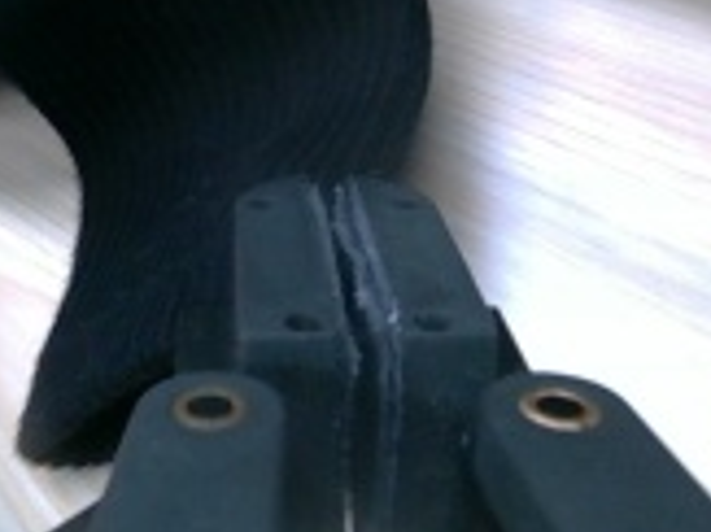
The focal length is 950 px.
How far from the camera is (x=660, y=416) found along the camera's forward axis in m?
0.13

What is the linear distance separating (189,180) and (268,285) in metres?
0.08

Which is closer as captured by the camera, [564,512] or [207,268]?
[564,512]

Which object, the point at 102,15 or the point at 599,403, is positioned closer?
the point at 599,403

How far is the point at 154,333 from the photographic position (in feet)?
0.46

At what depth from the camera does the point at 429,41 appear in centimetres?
15.8

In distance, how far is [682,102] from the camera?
144 mm

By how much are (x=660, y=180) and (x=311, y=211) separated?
6.3 centimetres

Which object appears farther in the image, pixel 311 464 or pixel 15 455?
pixel 15 455

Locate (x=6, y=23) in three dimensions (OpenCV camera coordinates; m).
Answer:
(-0.067, -0.047, 0.173)

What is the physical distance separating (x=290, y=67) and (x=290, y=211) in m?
0.07

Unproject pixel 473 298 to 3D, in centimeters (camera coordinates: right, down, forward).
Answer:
(1.0, 0.3, 8.4)

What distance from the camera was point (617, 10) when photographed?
0.508 feet

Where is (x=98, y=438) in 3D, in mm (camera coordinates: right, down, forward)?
(-40, 27, 145)

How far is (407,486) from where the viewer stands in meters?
0.08

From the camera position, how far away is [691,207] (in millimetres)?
137

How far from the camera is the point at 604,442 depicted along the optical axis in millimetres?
69

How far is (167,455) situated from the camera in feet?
0.21

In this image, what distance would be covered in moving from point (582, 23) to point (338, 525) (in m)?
0.10

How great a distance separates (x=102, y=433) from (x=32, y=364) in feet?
0.09

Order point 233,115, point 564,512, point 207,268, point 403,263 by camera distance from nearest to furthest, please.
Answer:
point 564,512 < point 403,263 < point 207,268 < point 233,115

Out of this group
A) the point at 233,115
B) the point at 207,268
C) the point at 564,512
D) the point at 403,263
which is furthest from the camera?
the point at 233,115

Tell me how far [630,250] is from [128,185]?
86 mm
